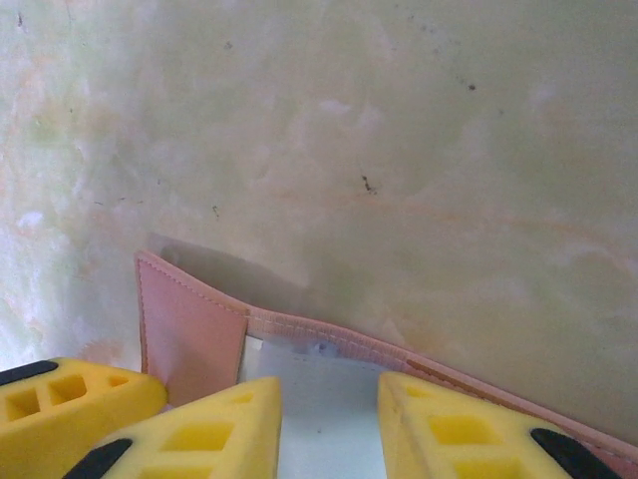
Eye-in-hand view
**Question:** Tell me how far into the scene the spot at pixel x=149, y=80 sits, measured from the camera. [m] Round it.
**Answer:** ~0.13m

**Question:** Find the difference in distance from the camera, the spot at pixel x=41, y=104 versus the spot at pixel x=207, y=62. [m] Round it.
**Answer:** ~0.06m

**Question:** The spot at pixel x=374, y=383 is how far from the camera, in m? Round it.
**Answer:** ~0.10m

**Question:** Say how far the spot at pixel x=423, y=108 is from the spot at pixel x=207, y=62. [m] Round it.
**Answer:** ~0.07m

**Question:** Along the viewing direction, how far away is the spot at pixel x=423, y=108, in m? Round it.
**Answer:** ~0.08m

